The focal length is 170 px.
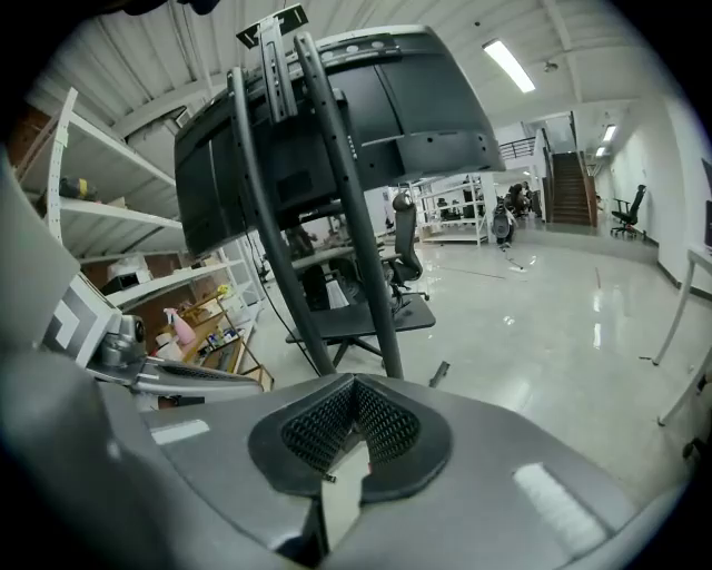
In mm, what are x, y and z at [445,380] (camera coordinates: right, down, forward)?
(508, 523, 824)

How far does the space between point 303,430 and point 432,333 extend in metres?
1.360

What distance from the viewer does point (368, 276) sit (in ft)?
1.165

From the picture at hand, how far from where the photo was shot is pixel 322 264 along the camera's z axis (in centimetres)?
90.8

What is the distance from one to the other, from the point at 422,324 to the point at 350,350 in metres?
0.992

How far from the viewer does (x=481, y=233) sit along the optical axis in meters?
3.262

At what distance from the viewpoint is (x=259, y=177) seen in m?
0.311

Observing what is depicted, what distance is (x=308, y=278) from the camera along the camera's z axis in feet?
2.947

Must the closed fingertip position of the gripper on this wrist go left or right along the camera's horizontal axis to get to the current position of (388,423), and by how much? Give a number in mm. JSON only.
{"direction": "right", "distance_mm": 23}

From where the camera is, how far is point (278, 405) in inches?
2.43

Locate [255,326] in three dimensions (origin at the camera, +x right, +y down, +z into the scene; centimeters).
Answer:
(-149.8, 56.8, 224.9)

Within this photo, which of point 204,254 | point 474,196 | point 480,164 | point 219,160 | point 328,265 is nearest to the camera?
point 480,164

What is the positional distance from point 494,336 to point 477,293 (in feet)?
2.363

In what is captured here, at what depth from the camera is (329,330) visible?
0.512 metres

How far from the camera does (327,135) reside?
25.9 centimetres

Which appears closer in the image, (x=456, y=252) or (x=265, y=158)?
(x=265, y=158)

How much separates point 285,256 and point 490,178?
4.371 metres

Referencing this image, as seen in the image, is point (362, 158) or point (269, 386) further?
point (269, 386)

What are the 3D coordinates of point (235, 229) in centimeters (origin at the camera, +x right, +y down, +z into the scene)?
(-37.1, -18.0, 43.6)

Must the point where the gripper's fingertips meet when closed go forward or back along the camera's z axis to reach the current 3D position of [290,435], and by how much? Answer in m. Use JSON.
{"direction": "back", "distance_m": 0.053}

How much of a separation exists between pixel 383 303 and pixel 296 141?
0.460 m

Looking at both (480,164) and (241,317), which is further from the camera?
(241,317)

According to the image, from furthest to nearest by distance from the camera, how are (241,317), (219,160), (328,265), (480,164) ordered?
(241,317)
(328,265)
(219,160)
(480,164)

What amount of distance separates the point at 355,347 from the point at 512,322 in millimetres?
1281

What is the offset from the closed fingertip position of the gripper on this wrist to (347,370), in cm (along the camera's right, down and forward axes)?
(-5.4, 52.0, 100.5)

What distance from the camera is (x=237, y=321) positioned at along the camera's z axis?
7.206ft

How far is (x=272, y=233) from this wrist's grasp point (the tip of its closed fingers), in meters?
0.347
